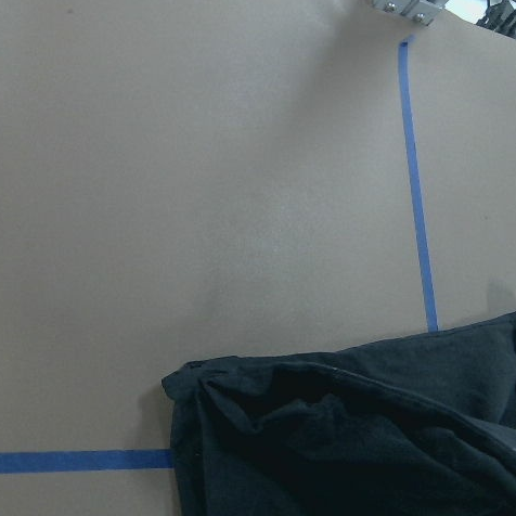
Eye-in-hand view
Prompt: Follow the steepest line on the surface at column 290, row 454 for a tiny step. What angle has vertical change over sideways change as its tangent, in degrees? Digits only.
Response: 48

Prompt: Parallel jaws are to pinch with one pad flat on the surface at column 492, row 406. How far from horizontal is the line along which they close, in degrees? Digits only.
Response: 79

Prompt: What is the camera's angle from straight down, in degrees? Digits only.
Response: 29

